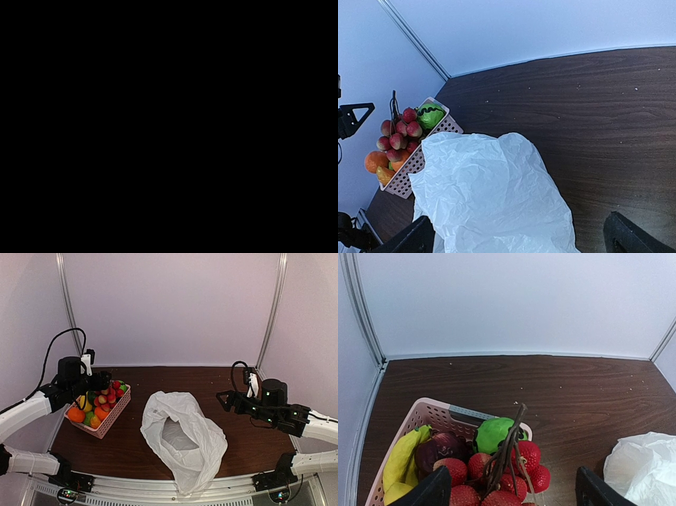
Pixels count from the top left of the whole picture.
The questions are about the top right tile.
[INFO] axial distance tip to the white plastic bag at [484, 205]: 8.2 centimeters
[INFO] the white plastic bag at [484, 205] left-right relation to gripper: left
